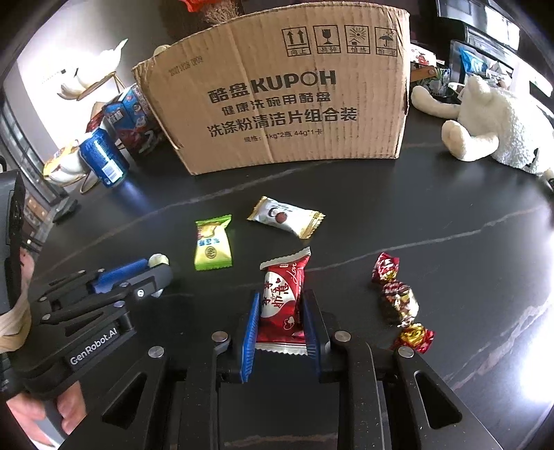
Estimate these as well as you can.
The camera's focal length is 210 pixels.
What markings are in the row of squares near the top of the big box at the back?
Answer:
Black package-handling symbols
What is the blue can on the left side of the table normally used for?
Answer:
Holding a drink
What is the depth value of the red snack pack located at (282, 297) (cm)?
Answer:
11.1 cm
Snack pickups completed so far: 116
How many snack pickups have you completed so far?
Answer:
I have completed 116 snack pickups so far.
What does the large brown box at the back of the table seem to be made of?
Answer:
Corrugated cardboard
